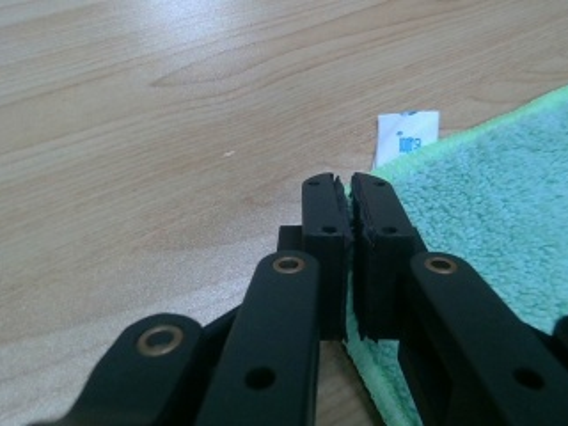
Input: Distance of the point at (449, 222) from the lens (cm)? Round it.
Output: 10
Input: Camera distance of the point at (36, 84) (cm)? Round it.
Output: 13
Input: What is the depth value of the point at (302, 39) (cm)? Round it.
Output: 15
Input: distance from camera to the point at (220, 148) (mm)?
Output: 125
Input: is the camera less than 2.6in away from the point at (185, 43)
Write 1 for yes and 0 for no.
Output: 0
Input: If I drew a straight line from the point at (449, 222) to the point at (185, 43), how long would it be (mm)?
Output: 112
